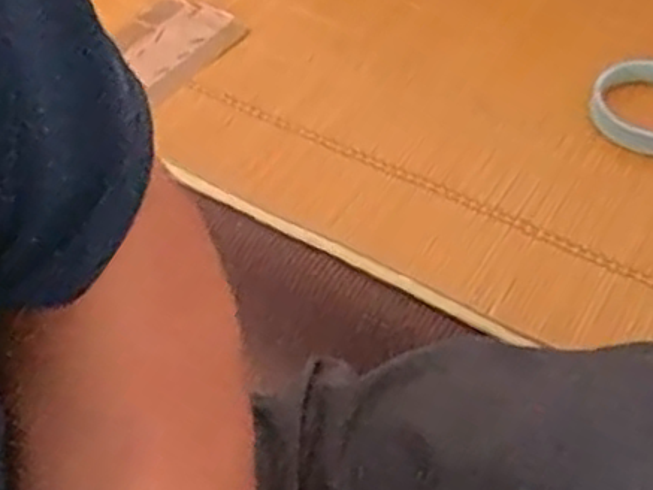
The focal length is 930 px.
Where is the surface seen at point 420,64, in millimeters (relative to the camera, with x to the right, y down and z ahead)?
(75, -144, 733)

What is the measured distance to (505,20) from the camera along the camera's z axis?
2.557 feet

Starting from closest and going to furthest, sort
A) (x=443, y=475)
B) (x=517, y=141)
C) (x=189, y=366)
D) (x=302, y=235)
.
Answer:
(x=189, y=366), (x=443, y=475), (x=302, y=235), (x=517, y=141)

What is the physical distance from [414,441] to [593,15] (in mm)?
502

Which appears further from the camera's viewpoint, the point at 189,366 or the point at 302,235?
the point at 302,235

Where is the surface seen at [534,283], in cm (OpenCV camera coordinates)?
(13.0, 2.3, 58.1)

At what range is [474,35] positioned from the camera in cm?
76.5

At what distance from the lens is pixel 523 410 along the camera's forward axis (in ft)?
1.248

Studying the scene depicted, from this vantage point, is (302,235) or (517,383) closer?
(517,383)

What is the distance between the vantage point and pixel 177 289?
1.087ft

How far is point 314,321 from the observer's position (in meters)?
0.550

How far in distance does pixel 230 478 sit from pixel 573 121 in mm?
448

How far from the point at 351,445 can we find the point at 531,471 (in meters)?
0.074

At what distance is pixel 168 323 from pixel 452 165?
34.9cm

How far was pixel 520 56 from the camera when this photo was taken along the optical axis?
737 millimetres

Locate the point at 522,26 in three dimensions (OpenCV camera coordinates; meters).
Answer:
(0.164, -0.184, 0.770)

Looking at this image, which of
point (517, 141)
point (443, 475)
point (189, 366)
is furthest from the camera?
point (517, 141)

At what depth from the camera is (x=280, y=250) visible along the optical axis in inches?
22.94

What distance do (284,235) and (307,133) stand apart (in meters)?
0.107

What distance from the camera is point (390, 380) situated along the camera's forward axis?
41.0 cm

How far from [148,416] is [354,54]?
0.495m

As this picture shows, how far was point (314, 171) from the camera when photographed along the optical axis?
637 mm

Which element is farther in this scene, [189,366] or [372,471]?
[372,471]
